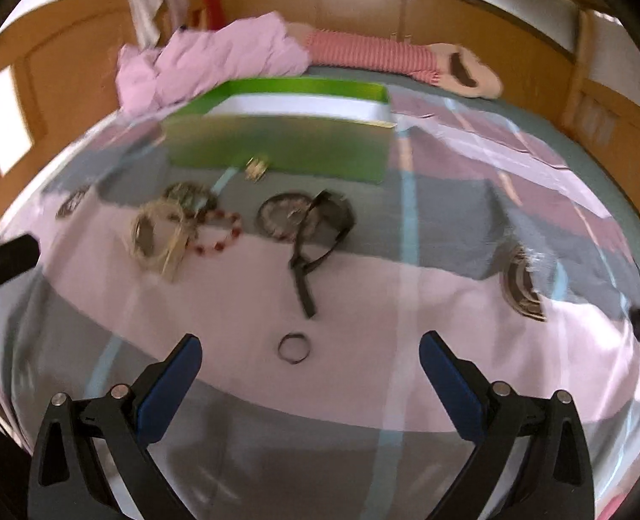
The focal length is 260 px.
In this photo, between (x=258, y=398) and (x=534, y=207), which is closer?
(x=258, y=398)

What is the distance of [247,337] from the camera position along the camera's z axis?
165 mm

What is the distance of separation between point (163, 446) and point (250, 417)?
2.52 inches

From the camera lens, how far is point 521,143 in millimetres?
459

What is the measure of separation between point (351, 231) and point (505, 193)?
0.681ft

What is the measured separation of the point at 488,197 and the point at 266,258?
0.861ft

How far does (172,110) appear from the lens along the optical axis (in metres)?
0.46

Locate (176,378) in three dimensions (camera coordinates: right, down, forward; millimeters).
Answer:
(-52, 43, 77)

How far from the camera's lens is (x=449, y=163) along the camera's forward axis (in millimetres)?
308

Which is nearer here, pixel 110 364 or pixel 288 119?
pixel 110 364

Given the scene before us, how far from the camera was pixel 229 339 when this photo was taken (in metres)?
0.16

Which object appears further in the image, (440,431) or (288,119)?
(288,119)

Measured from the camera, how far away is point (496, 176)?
32.5 cm

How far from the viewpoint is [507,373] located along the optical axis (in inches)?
5.75

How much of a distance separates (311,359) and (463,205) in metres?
0.24

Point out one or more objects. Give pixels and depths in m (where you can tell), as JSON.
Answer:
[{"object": "cream bracelet", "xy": [157, 239]}, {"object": "small dark ring", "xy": [294, 348]}, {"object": "open green box", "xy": [282, 150], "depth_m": 0.263}, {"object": "black watch", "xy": [316, 239], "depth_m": 0.224}, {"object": "red bead bracelet", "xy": [219, 235]}]

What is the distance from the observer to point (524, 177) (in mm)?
341

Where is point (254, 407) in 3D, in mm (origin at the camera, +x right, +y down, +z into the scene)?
(-39, 88, 135)
